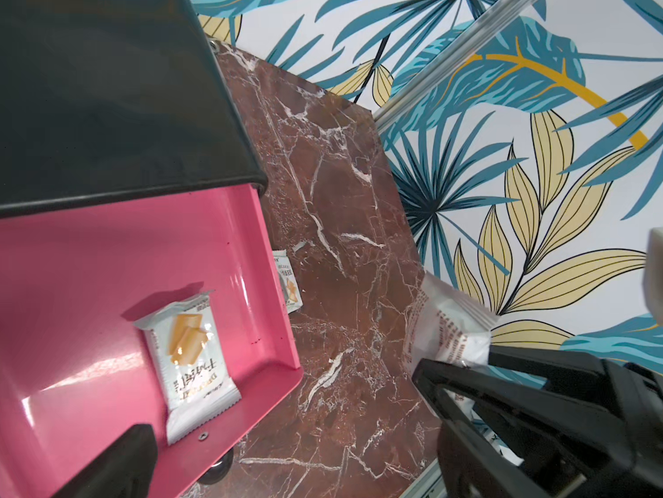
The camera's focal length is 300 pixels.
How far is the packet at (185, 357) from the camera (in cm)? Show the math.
Real size ~ 8.3 cm
Edge pixels: (170, 304), (205, 421)
Size in the image = sqrt((205 - 170)**2 + (421 - 304)**2) = 122 px
Depth = focal length * real size / size in the image = 300 * 8.3 / 122 = 20.4 cm
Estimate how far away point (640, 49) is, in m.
0.46
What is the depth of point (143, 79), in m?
0.17
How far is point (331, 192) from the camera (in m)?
0.56
